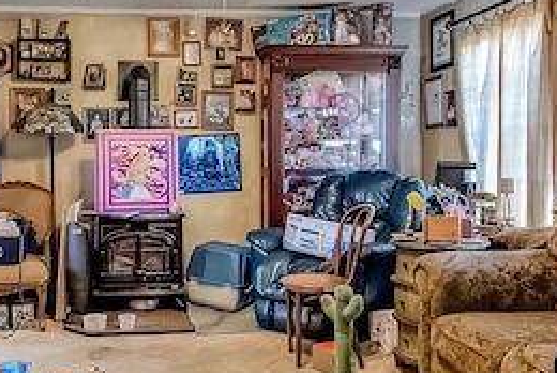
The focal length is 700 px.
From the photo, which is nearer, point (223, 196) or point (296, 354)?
point (296, 354)

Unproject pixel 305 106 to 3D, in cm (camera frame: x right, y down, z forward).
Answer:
(20, -65, 565)

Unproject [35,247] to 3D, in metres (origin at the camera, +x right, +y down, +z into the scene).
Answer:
(-1.79, 0.45, 4.95)

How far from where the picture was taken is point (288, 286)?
3965mm

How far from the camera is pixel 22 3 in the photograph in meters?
5.24

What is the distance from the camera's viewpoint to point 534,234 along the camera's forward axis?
3707 millimetres

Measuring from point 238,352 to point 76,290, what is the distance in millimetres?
1422

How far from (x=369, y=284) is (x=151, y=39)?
2.72m

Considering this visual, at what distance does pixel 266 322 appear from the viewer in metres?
4.73

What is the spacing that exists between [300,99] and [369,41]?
709mm

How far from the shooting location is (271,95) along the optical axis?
5.53 m

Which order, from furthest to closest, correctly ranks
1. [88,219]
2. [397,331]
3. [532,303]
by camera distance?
[88,219] > [397,331] > [532,303]

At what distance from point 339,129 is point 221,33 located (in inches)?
49.4

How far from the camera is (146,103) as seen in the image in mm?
5540

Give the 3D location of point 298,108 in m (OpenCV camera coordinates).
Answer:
(0.15, -0.63, 5.64)

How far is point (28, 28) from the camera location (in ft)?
17.7

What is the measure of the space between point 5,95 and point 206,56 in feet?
5.46

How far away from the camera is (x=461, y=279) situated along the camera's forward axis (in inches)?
127

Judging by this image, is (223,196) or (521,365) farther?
(223,196)

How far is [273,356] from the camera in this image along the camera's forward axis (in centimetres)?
410

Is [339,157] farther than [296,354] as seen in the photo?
Yes

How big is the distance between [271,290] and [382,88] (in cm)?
197

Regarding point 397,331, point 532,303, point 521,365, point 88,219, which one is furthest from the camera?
point 88,219
